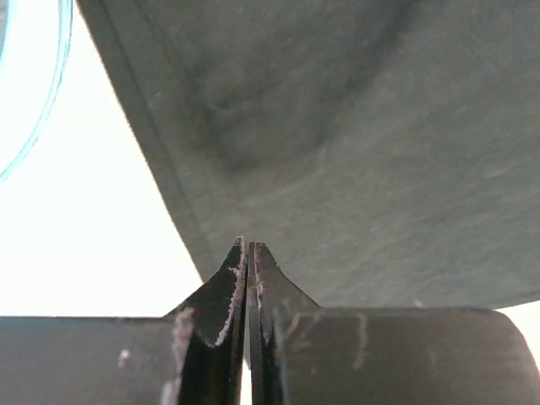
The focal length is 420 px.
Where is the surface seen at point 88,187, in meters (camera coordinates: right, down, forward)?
(-0.089, -0.007, 0.199)

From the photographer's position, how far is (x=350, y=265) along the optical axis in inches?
10.00

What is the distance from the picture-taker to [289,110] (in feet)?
0.615

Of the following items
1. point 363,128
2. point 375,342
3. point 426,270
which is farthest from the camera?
point 426,270

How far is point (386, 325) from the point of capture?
0.034 m

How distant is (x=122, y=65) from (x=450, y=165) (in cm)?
16.8

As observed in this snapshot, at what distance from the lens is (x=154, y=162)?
0.195 meters

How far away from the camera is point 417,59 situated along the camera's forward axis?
0.597 ft

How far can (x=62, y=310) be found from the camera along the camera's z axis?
24.7 centimetres

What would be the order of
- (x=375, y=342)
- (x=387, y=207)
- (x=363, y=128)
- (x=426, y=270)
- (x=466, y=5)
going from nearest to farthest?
(x=375, y=342) < (x=466, y=5) < (x=363, y=128) < (x=387, y=207) < (x=426, y=270)

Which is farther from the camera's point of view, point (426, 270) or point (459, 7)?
point (426, 270)

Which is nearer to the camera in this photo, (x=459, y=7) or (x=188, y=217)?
(x=459, y=7)

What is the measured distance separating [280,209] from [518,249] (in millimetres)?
162

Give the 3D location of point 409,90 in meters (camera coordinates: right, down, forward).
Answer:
(0.064, -0.052, 0.190)

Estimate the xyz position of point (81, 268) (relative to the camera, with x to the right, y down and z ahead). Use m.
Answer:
(-0.106, 0.037, 0.229)

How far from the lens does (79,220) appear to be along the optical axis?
0.210 metres

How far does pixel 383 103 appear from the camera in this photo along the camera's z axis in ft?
0.631

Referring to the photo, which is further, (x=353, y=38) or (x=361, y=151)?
(x=361, y=151)

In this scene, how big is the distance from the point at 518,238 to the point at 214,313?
244 mm

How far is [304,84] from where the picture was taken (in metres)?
0.181

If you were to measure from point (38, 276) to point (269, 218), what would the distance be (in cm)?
13.4

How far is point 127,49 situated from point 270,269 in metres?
0.110

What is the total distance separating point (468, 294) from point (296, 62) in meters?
0.209
